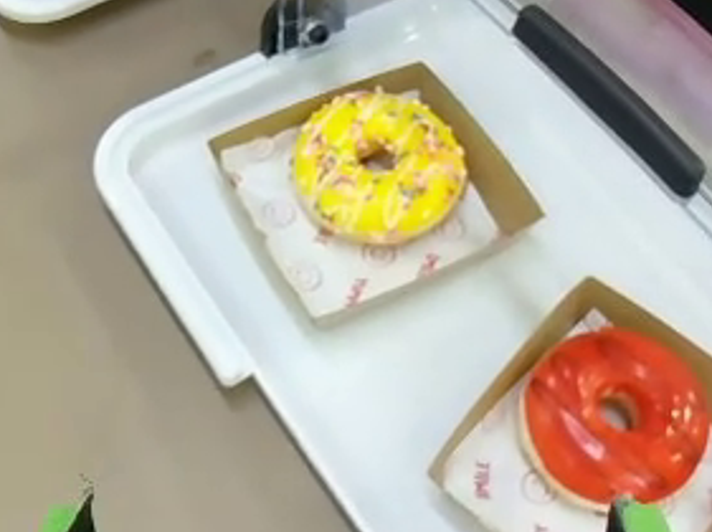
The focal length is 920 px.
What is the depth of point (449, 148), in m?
0.502
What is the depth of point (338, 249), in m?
0.500
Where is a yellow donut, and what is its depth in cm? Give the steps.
Position in the image: (378, 168)
Opposite edges: (298, 148), (463, 189)
Size in pixels = sqrt((463 - 298)^2 + (189 - 148)^2) = 170 px
Physical size ≈ 9.3 cm
Depth = focal length * physical size / size in pixels = 920 * 9.3 / 170 = 50.3 cm
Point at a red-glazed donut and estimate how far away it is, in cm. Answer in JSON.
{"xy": [616, 409], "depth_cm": 43.8}
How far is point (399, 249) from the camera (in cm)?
50.1
